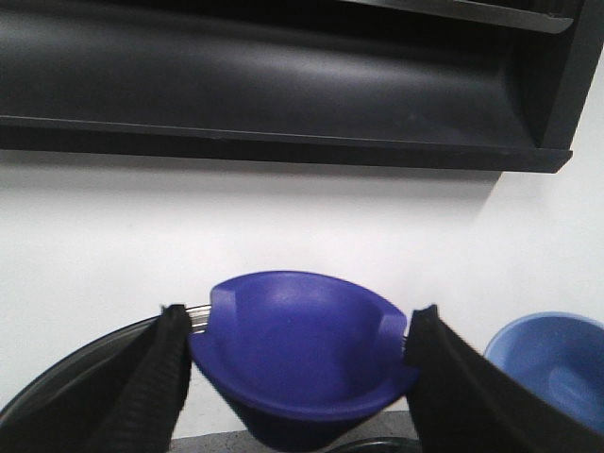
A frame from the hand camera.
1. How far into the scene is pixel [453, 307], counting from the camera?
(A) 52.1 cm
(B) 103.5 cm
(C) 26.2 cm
(A)
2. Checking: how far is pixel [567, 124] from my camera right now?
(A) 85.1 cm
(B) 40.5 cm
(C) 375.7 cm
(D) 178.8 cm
(B)
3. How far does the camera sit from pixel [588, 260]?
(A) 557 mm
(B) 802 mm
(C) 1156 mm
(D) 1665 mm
(A)
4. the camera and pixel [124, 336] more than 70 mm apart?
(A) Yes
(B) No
(A)
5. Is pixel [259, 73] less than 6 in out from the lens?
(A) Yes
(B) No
(B)
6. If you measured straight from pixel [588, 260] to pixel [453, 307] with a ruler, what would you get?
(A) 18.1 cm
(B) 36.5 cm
(A)
